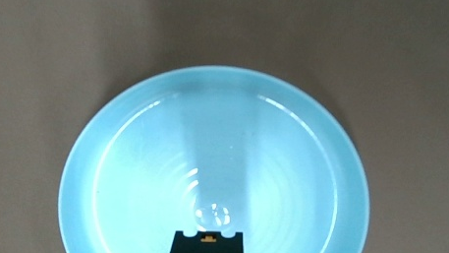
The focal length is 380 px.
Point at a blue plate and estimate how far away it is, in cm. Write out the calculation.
Position in the image: (225, 150)
Edges: (62, 178), (368, 199)
Span in pixels = √((368 - 62)² + (199 - 178)²) = 307 px
Actual span ≈ 17.9 cm
Distance from the camera = focal length × actual span / span in pixels = 380 × 17.9 / 307 = 22.2 cm
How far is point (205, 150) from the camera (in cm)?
22.5
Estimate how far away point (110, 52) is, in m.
0.214
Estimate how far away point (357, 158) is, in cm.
21.5
